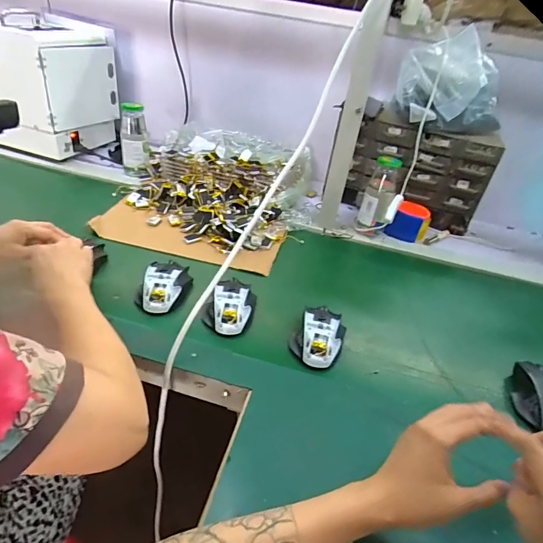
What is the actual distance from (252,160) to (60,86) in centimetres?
47.1

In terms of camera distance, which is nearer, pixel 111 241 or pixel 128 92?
pixel 111 241

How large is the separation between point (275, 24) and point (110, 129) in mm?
523

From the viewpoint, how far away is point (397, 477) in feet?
1.089

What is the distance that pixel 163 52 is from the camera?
1.014m

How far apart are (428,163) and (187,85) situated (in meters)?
0.669

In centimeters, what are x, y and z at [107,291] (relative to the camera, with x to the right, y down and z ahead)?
(-25.9, 3.1, 61.7)

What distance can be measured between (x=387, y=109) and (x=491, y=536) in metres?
0.882

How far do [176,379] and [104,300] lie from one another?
0.182 metres

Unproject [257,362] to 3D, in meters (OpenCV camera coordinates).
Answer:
(-0.019, 0.123, 0.526)

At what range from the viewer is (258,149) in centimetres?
103.4

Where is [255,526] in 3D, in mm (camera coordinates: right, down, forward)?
(-13, 208, 318)

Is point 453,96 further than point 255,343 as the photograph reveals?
Yes

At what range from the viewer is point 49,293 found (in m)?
0.499

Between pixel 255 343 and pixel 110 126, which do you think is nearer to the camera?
pixel 255 343

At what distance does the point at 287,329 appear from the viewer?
598 mm

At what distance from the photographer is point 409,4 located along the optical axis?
72.8cm

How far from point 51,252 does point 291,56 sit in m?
0.813

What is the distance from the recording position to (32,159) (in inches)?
37.82

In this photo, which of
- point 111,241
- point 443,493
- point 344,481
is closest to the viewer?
point 443,493

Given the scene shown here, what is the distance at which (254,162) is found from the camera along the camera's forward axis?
90.4cm

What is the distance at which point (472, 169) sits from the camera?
0.916 metres

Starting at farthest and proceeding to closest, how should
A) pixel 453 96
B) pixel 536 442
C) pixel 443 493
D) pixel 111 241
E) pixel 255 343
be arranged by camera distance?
pixel 453 96, pixel 111 241, pixel 255 343, pixel 443 493, pixel 536 442
